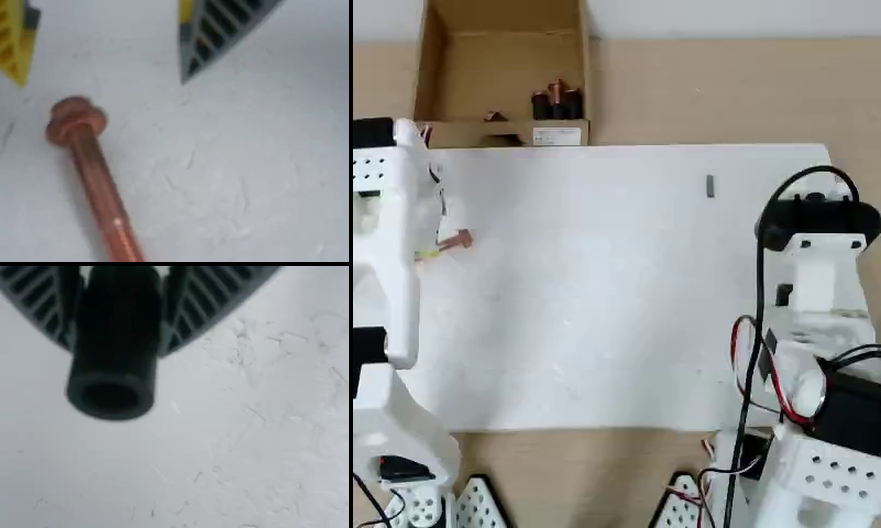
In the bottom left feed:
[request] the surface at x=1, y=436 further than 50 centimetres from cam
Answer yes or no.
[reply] No
